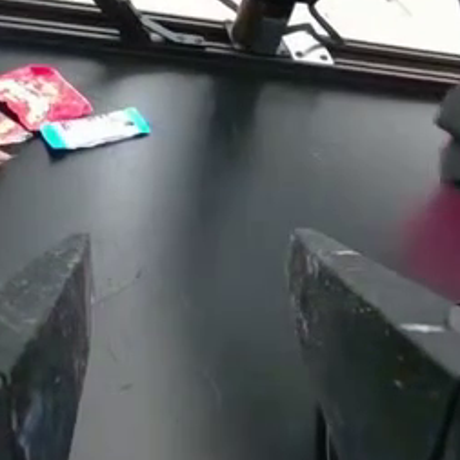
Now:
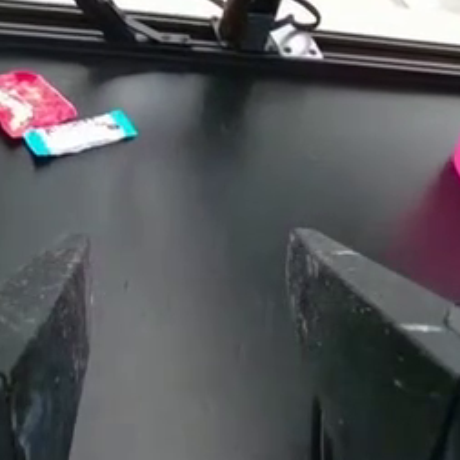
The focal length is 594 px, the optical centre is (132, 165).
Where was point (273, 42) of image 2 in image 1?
[285, 47]
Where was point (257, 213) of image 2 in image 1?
[266, 212]
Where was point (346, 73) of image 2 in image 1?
[356, 79]
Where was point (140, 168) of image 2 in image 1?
[152, 164]
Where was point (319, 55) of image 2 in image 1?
[329, 61]
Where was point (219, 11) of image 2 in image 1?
[232, 15]
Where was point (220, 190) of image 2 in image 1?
[231, 188]
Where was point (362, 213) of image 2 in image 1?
[369, 216]
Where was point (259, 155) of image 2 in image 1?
[268, 156]
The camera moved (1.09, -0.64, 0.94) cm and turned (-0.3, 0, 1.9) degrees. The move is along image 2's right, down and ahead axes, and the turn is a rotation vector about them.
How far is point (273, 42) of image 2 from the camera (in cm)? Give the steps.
In image 1: (285, 47)
Lens distortion: small
With the camera's turn undone = (285, 47) rotated by (0.3, 0, -1.9) degrees = (281, 39)
Disparity in x = 281 − 273 = 8 px, too small to triangulate
Depth by eye ≈ 64.8 cm
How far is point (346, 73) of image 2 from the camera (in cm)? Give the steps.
In image 1: (356, 79)
Lens distortion: small
With the camera's turn undone = (356, 79) rotated by (0.3, 0, -1.9) degrees = (353, 68)
Disparity in x = 353 − 346 = 7 px, too small to triangulate
Depth by eye ≈ 66.4 cm
